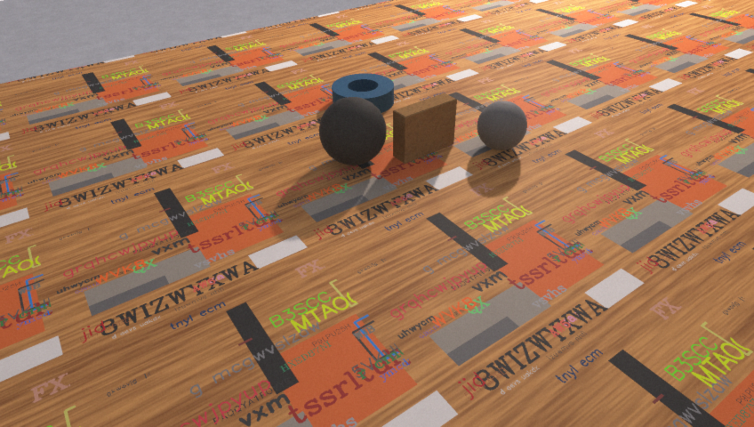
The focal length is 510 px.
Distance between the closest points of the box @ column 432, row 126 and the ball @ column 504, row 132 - 1.9 cm
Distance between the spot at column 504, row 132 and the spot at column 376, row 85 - 16.7 cm
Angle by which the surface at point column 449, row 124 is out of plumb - 0°
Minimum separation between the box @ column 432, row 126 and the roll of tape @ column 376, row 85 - 7.6 cm
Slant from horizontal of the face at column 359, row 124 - 52°
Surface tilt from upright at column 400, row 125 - 0°
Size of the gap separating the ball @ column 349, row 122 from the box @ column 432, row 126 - 0.6 cm
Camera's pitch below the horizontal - 37°
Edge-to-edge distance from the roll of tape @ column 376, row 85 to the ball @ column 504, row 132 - 10.6 cm
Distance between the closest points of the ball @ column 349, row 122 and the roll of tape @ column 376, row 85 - 5.8 cm
